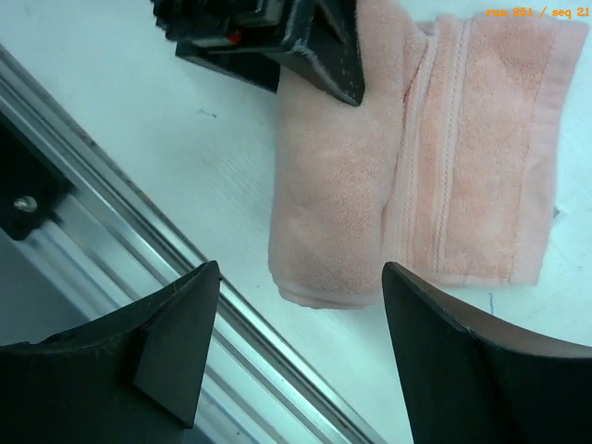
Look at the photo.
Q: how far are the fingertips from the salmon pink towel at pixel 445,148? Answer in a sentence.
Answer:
The salmon pink towel at pixel 445,148 lies roughly 16.2 centimetres from the fingertips.
